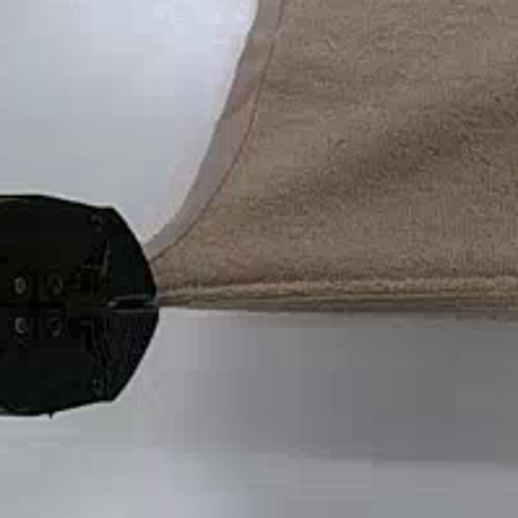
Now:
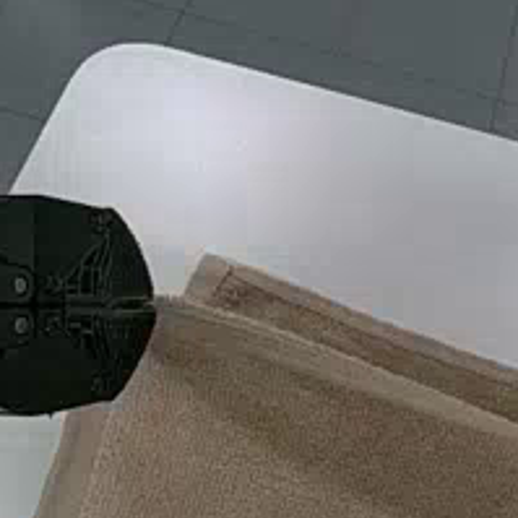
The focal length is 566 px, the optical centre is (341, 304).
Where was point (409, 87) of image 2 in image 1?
out of view
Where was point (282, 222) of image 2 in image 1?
out of view
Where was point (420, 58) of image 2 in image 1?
out of view
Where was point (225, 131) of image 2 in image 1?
out of view
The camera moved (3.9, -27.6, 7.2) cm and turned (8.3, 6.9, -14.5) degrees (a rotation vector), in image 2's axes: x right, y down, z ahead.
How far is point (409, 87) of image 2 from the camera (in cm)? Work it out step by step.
In image 1: out of view, so can't triangulate
Depth ~ 137.5 cm
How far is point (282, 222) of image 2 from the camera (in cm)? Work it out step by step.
In image 1: out of view, so can't triangulate
Depth ~ 30.5 cm
